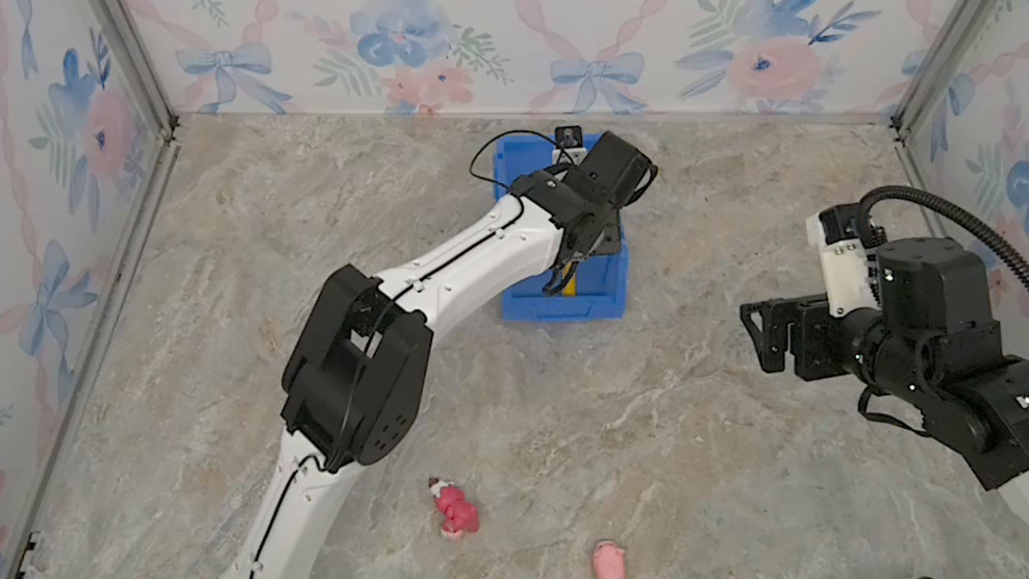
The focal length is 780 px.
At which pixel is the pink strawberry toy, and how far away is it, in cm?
(456, 515), 81.8 cm
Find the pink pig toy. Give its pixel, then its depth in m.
(609, 559), 0.808 m
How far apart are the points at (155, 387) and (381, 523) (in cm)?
32.9
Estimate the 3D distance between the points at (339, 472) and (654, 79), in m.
0.828
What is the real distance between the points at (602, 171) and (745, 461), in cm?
40.1
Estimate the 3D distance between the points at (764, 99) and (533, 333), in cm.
56.6
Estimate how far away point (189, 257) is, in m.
1.071
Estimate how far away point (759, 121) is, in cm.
124.0
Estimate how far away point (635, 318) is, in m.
1.006
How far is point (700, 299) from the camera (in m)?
1.027
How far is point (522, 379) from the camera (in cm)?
95.1
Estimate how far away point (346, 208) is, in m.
1.116
